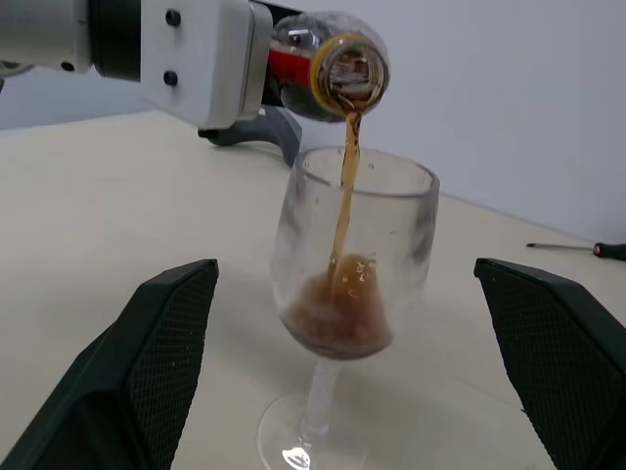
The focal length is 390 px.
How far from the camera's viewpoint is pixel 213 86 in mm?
140

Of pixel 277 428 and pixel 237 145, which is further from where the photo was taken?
pixel 237 145

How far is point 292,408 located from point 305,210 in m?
0.157

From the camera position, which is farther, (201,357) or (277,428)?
(277,428)

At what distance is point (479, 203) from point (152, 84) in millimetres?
578

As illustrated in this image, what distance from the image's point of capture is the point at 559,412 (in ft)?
0.229

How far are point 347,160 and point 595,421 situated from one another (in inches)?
5.26

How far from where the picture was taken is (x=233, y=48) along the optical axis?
5.44 inches

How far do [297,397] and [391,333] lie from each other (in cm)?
10.9

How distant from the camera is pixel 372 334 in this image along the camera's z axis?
0.178m

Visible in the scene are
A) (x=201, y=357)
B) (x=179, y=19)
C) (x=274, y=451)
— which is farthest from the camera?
(x=274, y=451)

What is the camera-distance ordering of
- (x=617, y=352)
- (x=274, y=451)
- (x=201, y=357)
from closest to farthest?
(x=617, y=352) < (x=201, y=357) < (x=274, y=451)

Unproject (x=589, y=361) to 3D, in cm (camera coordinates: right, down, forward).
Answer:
(4.7, 2.1, 6.3)

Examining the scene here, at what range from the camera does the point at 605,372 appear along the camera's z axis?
6.0cm

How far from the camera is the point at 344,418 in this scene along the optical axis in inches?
9.97

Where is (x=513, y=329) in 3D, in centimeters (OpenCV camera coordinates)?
(4.6, 2.1, 8.6)

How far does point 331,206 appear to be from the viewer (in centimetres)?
15.4

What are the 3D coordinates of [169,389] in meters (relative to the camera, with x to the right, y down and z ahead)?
(-0.026, 0.028, 0.069)

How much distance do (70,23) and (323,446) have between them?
256 mm

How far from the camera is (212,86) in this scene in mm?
140

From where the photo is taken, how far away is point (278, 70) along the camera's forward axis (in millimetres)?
159

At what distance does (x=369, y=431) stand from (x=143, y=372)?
0.225 m

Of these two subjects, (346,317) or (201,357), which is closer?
(201,357)
